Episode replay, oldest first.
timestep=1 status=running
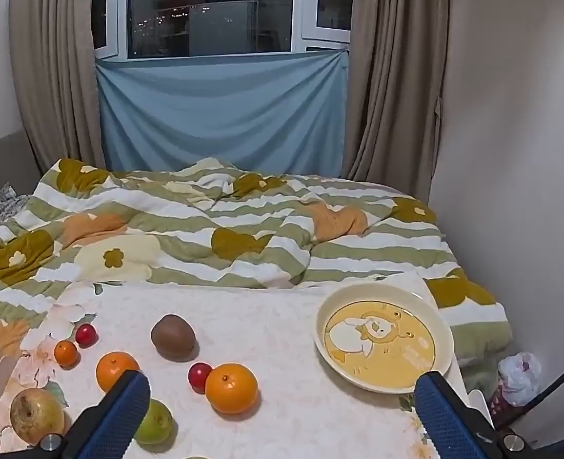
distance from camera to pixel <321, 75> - 1462 mm.
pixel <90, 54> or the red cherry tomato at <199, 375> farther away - Pixel <90, 54>.
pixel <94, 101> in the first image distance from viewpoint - 1295 mm.
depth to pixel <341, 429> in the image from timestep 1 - 296 mm.
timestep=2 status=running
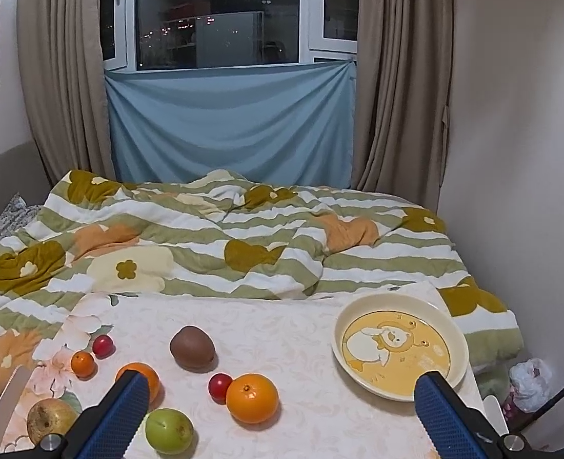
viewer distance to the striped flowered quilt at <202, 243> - 966 mm.
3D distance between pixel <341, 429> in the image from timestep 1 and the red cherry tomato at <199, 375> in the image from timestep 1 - 178 mm.
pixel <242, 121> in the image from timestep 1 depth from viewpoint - 1581 mm.
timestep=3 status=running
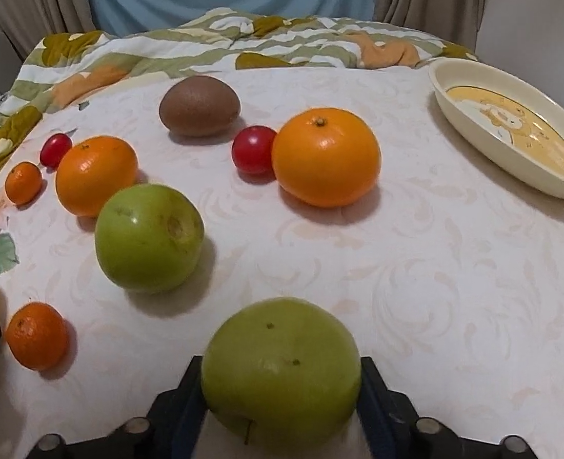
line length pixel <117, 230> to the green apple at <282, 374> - 90 mm.
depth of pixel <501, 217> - 174 mm.
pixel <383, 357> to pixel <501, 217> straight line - 132 mm.
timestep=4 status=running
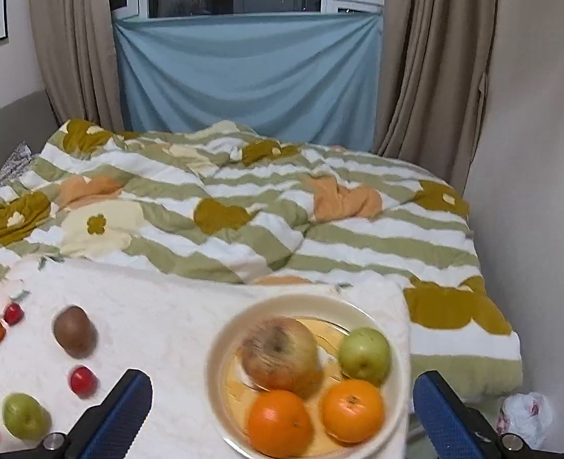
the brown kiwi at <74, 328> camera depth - 297 mm.
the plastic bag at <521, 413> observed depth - 458 mm.
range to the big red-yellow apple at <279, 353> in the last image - 254 mm.
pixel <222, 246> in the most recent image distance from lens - 673 mm.
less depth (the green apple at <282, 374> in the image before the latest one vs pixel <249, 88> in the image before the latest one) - The green apple at <282, 374> in the image before the latest one.
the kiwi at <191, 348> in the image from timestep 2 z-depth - 369 mm.
